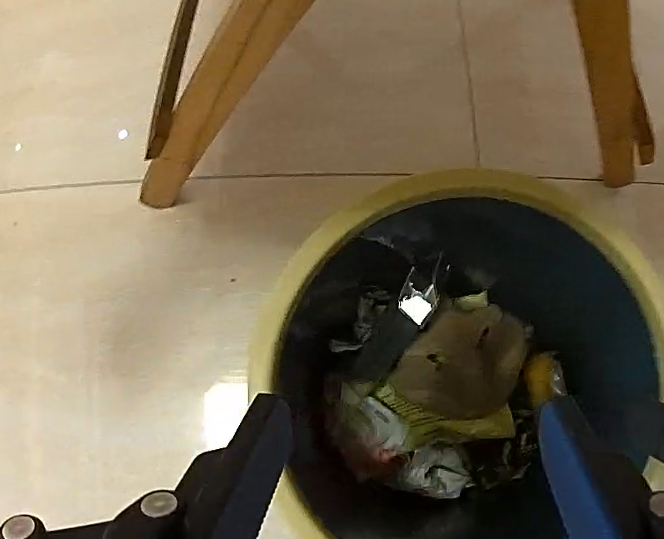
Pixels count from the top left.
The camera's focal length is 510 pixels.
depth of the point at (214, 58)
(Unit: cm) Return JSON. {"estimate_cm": 29.8}
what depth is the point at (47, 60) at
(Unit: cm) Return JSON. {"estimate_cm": 60.2}
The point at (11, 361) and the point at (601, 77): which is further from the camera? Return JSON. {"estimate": "point at (11, 361)"}
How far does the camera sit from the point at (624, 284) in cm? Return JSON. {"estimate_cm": 26.0}
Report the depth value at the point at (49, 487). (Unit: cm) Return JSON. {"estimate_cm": 48.4}
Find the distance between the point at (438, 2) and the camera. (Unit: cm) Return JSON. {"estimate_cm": 60.2}
